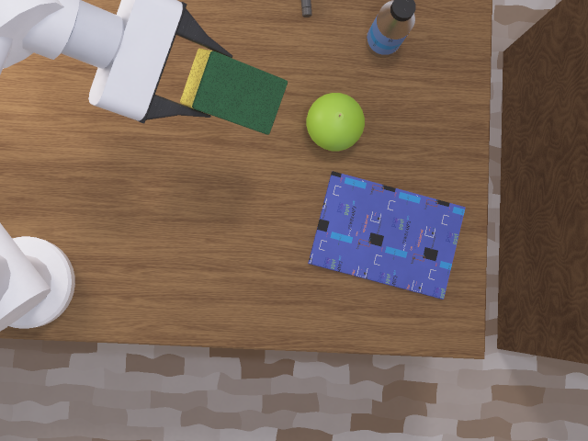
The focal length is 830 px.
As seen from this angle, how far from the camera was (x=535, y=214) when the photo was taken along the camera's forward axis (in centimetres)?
160.3

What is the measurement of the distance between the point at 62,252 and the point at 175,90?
270 mm

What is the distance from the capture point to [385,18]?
1.068 m

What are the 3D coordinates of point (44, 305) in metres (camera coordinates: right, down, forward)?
(-0.324, 0.110, 1.067)

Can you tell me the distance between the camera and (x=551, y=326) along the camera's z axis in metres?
1.495

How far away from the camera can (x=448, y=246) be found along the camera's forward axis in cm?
114.9

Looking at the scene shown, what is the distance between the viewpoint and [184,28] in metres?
0.814

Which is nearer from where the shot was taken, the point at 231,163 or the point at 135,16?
the point at 135,16

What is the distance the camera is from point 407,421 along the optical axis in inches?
68.70

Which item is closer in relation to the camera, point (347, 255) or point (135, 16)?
point (135, 16)

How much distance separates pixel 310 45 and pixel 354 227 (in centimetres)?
26.5

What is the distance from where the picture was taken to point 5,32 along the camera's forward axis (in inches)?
27.30

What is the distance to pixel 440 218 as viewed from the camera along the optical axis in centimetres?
115.2

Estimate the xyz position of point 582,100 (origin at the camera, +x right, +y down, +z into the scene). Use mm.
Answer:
(490, -204, 1420)

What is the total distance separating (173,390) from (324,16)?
884 millimetres

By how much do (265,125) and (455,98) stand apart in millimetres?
408
